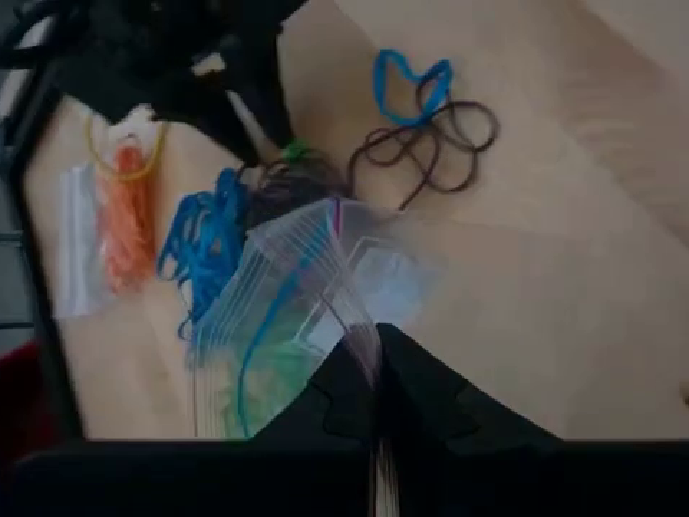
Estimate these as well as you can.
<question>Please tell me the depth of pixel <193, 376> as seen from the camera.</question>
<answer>Around 37.8cm.</answer>
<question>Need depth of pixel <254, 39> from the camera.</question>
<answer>Around 25.6cm.</answer>
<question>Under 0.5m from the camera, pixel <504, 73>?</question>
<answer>Yep.</answer>
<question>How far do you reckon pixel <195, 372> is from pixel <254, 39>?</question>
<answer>Around 25.7cm.</answer>
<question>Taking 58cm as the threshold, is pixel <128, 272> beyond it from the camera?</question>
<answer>Nope.</answer>
